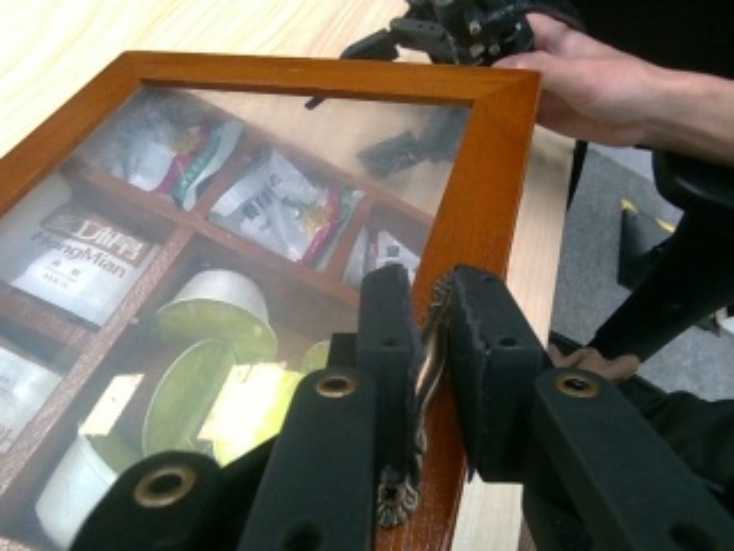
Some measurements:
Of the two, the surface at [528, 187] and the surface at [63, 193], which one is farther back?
The surface at [528, 187]

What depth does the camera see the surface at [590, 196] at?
159.6cm

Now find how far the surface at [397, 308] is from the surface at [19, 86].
29.8cm

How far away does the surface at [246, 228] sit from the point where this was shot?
19.7cm

